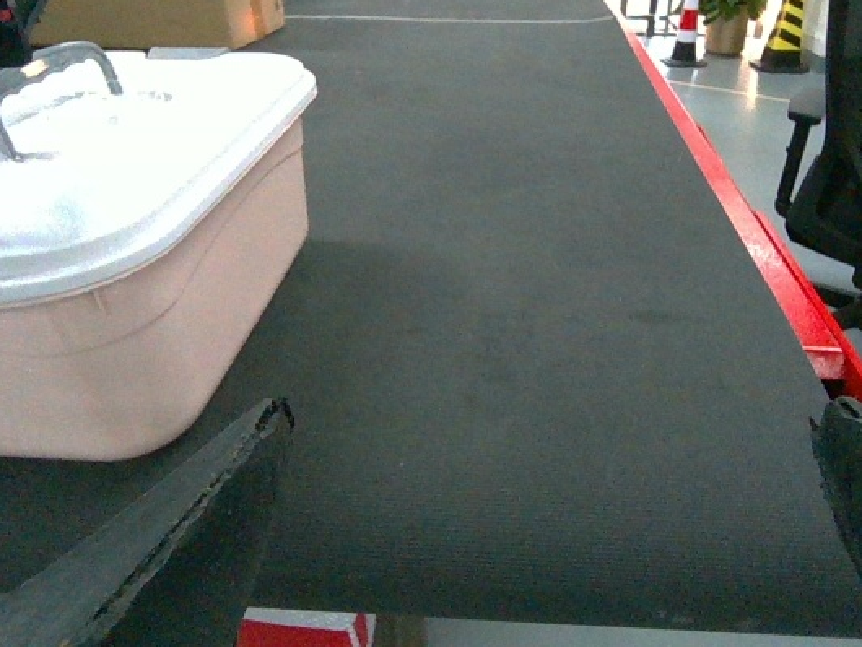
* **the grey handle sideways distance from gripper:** left: 27.1 cm
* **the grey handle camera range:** 34.6 cm
